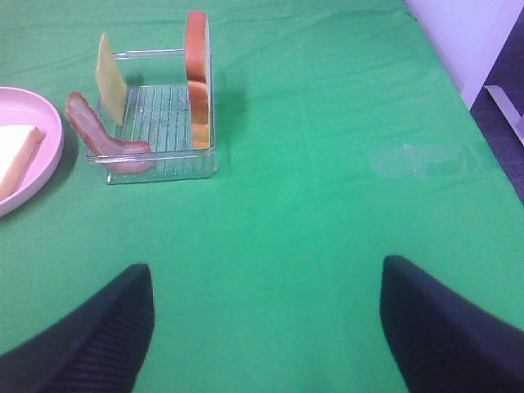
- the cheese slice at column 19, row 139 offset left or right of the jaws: 26.6 cm to the left
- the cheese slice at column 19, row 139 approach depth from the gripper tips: 35.6 cm
